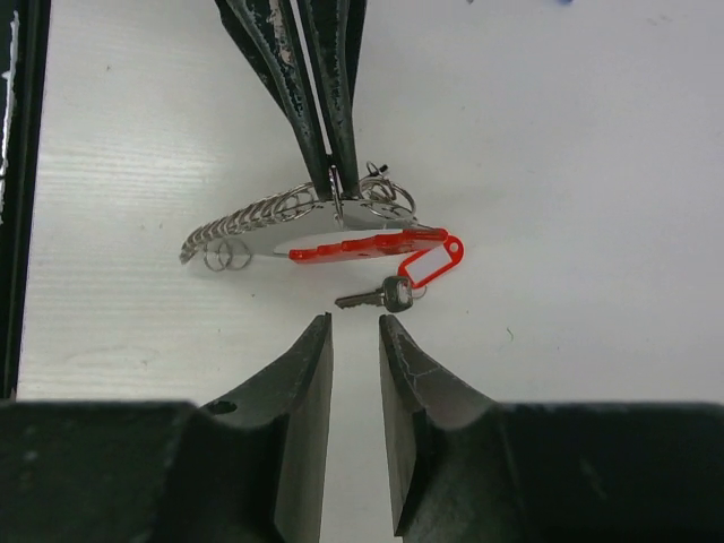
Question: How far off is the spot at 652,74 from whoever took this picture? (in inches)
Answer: Approximately 14.4in.

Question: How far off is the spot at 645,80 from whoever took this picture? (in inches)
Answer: Approximately 14.3in.

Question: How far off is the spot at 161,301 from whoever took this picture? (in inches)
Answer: Approximately 10.3in.

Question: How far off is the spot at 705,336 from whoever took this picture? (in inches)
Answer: Approximately 14.1in.

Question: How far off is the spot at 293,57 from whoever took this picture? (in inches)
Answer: Approximately 4.4in.

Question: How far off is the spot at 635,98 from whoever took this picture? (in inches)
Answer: Approximately 14.1in.

